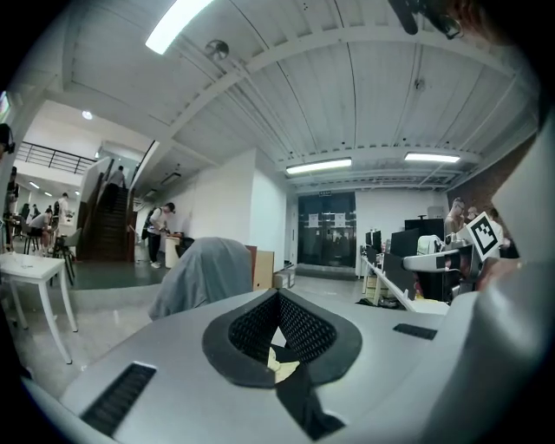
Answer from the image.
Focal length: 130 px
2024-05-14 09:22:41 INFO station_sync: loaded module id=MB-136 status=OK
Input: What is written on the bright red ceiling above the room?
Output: The ceiling is white rather than red, and no writing can be seen on it.
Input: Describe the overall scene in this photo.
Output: This is a wide fisheye view of a bright indoor space with a white ceiling and long strip lights. A silvery surface with a black mesh-lined opening fills the foreground, with a grey cloth draped just behind it. People, a staircase and white furniture are on the left, while a cluttered work area with dark screens and a black-and-white square marker is on the right.
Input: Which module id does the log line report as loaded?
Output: The log line reports module id MB-136.
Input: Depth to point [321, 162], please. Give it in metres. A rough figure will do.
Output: 2.1 metres
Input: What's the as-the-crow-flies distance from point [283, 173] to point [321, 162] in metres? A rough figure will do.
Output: 1.5 metres
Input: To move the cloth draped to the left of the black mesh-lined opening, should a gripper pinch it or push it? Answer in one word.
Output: Pinch
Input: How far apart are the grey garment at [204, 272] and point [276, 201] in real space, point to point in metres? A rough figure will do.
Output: 2.7 metres
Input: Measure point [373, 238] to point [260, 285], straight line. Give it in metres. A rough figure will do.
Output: 2.1 metres
